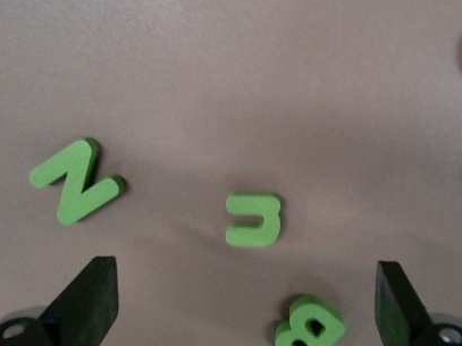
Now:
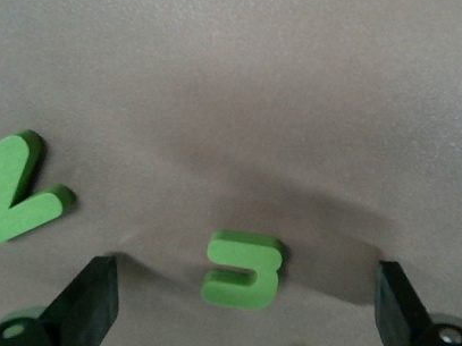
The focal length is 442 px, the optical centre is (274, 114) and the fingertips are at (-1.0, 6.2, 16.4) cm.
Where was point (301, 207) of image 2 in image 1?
[290, 167]
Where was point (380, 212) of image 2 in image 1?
[349, 164]
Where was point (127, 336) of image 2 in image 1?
[174, 281]
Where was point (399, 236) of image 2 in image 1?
[365, 180]
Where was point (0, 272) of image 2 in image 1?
[80, 242]
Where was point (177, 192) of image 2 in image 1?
[199, 167]
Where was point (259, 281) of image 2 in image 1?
[266, 223]
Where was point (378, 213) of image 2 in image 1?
[348, 165]
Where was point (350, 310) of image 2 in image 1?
[338, 239]
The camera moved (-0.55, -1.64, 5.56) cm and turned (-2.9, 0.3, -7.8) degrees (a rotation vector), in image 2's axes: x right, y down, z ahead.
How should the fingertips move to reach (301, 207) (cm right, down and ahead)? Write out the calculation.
Same point in image 1: (290, 167)
Lens distortion: small
Corrected for the turn = (290, 167) rotated by (2.9, -0.3, 7.8) degrees = (282, 146)
Shift in y = 146 − 207 = -61 px
Pixels from centre = 146 − 114 = 32 px
Depth = (focal length × move down − pixels from centre × move ahead) ÷ shift = (442 × (-1.64) − 32 × 5.56) ÷ (-61) = (-724.88 − 177.92) ÷ (-61) = -902.8 ÷ (-61) = 14.8 cm
Right of the camera = (x − centre x) × depth ÷ focal length = (301 − 274) × 14.8 ÷ 442 = 0.9 cm
Down from the camera = (y − centre y) × depth ÷ focal length = (207 − 114) × 14.8 ÷ 442 = 3.1 cm
Offset = (right, down, depth) − fingertips = (0.9, 3.1, 14.8) − (-1.0, 6.2, 16.4) = (1.9, -3.1, -1.6) cm
Would the fingertips close on that exact spot? no
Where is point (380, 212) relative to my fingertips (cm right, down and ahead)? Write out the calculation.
Same point in image 1: (349, 164)
Lens distortion: small
Corrected for the turn = (349, 164) rotated by (2.9, -0.3, 7.8) degrees = (340, 151)
Shift in y = 151 − 212 = -61 px
Pixels from centre = 151 − 114 = 37 px
Depth = (focal length × move down − pixels from centre × move ahead) ÷ shift = (442 × (-1.64) − 37 × 5.56) ÷ (-61) = (-724.88 − 205.72) ÷ (-61) = -930.6 ÷ (-61) = 15.3 cm
Right of the camera = (x − centre x) × depth ÷ focal length = (380 − 274) × 15.3 ÷ 442 = 3.7 cm
Down from the camera = (y − centre y) × depth ÷ focal length = (212 − 114) × 15.3 ÷ 442 = 3.4 cm
Offset = (right, down, depth) − fingertips = (3.7, 3.4, 15.3) − (-1.0, 6.2, 16.4) = (4.7, -2.8, -1.1) cm
Would the fingertips close on that exact spot? no
